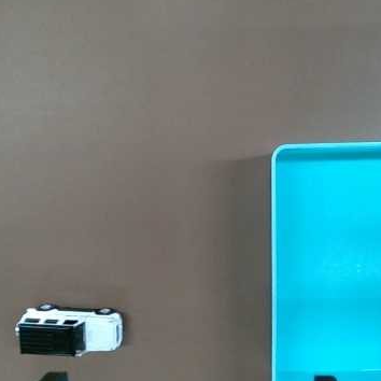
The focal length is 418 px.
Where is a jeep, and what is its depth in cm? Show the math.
Pixel: (72, 331)
Edges: (15, 330), (122, 330)
Size in pixels = 122 − 15 = 107 px
Actual size ≈ 13.0 cm
Depth = focal length × actual size / size in pixels = 418 × 13.0 / 107 = 50.8 cm
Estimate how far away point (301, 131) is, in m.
0.505
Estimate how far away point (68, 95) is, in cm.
50.2
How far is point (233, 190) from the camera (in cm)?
52.2
